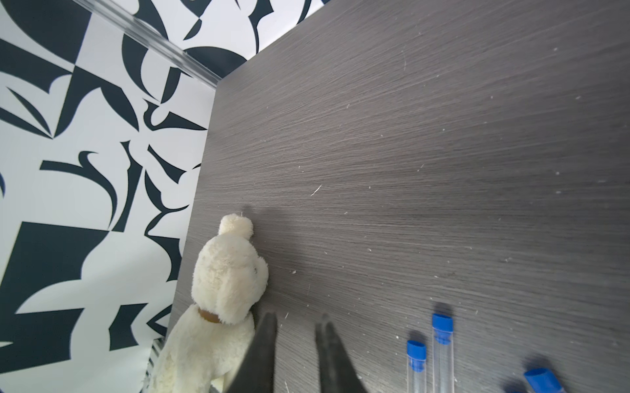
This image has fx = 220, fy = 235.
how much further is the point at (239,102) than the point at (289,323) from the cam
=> By about 0.256 metres.
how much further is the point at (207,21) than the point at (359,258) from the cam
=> By about 0.261 metres.
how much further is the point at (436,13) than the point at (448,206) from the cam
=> By about 0.052 metres.
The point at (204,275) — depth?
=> Close to 0.291 metres.
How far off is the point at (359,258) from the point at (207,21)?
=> About 0.607 metres.
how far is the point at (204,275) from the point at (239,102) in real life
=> 0.426 metres
